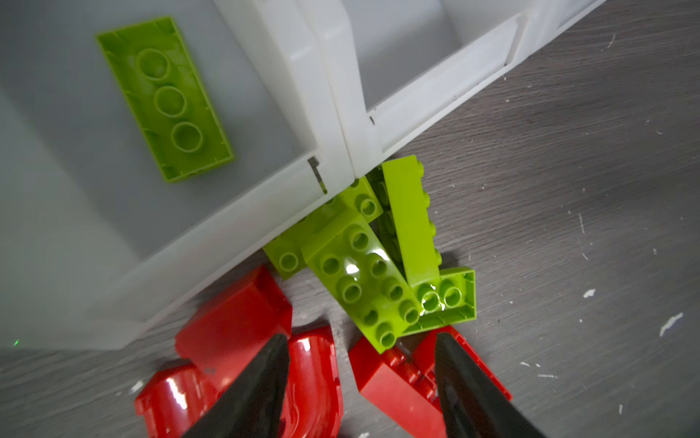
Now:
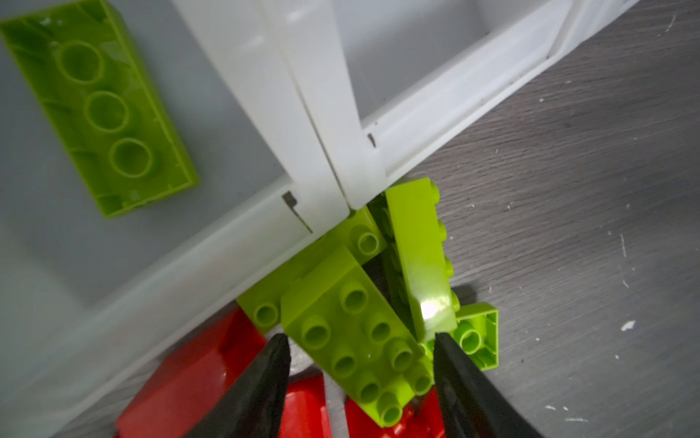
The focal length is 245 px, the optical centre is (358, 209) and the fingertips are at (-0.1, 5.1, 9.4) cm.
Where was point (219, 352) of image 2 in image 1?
[255, 286]
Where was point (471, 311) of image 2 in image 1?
[453, 271]
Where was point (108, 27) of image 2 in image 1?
[174, 39]
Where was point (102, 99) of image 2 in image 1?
[167, 92]
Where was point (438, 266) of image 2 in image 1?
[423, 226]
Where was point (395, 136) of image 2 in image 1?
[389, 119]
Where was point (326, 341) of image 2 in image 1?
[338, 271]
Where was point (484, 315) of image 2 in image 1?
[463, 274]
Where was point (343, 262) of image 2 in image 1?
[350, 216]
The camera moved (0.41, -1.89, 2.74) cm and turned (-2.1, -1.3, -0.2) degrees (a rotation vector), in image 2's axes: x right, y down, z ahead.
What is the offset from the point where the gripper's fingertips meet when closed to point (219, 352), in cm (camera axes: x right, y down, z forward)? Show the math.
Same point in image 1: (255, 286)
Lens distortion: small
Corrected for the turn = (255, 286) rotated by (2.1, 1.3, 0.2) degrees = (262, 275)
Disparity in y = 275 - 352 = -77 px
Pixels from centre = 275 - 209 = 66 px
Depth = (focal length × move down - pixels from centre × move ahead) / disparity = (245 × (-1.89) - 66 × 2.74) / (-77) = (-463.05 - 180.84) / (-77) = -643.89 / (-77) = 8.4 cm
Right of the camera ≈ -4.8 cm
Down from the camera ≈ 4.6 cm
Offset = (right, down, depth) - fingertips = (-4.8, 4.6, 8.4) - (-0.1, 5.1, 9.4) = (-4.7, -0.5, -1.0) cm
Between the fingers? maybe
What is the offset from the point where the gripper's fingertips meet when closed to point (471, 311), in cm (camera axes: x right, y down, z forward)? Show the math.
Same point in image 1: (453, 271)
Lens distortion: small
Corrected for the turn = (453, 271) rotated by (2.1, 1.3, 0.2) degrees = (458, 262)
Disparity in y = 262 - 311 = -49 px
Pixels from centre = 262 - 209 = 53 px
Depth = (focal length × move down - pixels from centre × move ahead) / disparity = (245 × (-1.89) - 53 × 2.74) / (-49) = (-463.05 - 145.22) / (-49) = -608.27 / (-49) = 12.4 cm
Right of the camera ≈ 5.7 cm
Down from the camera ≈ 4.8 cm
Offset = (right, down, depth) - fingertips = (5.7, 4.8, 12.4) - (-0.1, 5.1, 9.4) = (5.8, -0.3, 3.0) cm
Between the fingers? no
